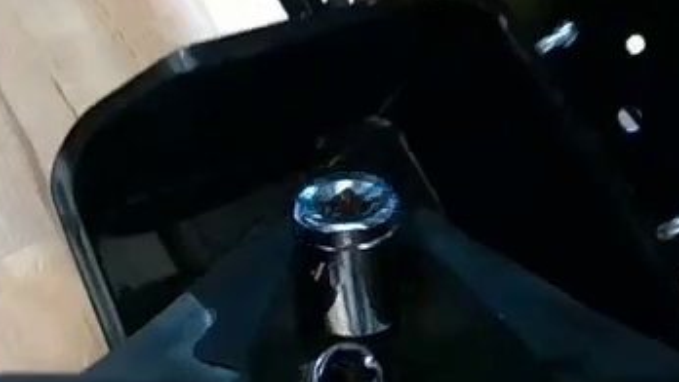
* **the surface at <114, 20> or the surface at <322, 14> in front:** surface at <322, 14>
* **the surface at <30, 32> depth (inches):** 8.7
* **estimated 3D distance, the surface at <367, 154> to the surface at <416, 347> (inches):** 3.9
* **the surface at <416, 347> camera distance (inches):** 3.9
